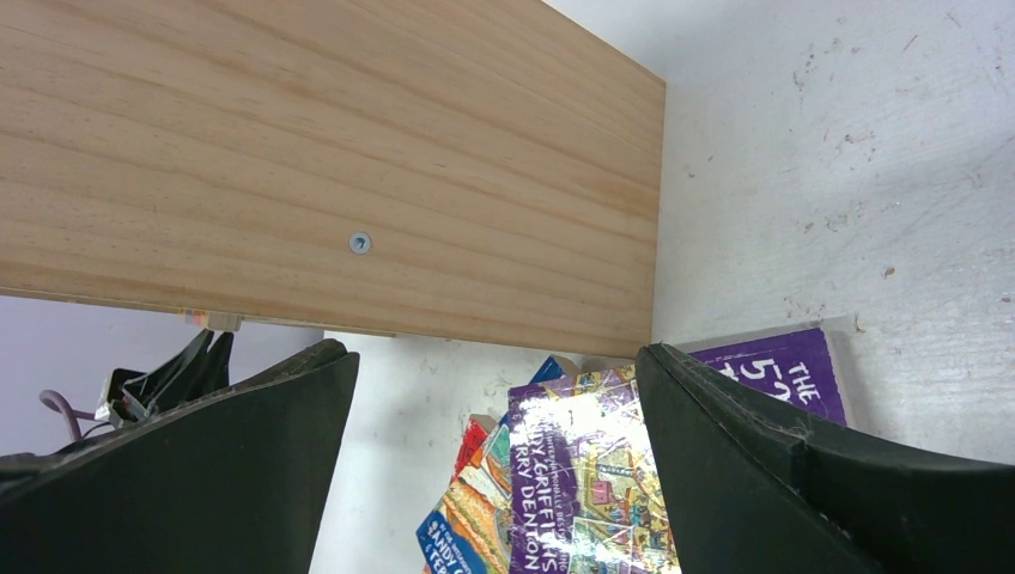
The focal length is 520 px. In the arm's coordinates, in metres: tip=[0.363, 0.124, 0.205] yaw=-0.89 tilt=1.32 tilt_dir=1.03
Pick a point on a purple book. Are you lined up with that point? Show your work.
Purple book: pixel (780, 364)
Spot straight below the gripper: (780, 382)
Offset right in the image ≈ 0.002 m
Offset up in the image ≈ 0.009 m
Image right, in the arm's axes = (cos(yaw), sin(yaw)) = (cos(-0.89), sin(-0.89)) = (0.629, -0.777)
Image up, in the arm's axes = (-sin(yaw), cos(yaw)) = (0.777, 0.629)
Move = offset right × image right + offset up × image up = 0.002 × (0.629, -0.777) + 0.009 × (0.777, 0.629) = (0.008, 0.004) m
Goal = tip + move = (0.363, 0.124) + (0.008, 0.004) = (0.371, 0.128) m
Length of the move = √(0.008² + 0.004²) = 0.009 m
Lined up (within 0.02 m)? 0.009 < 0.02, so yes
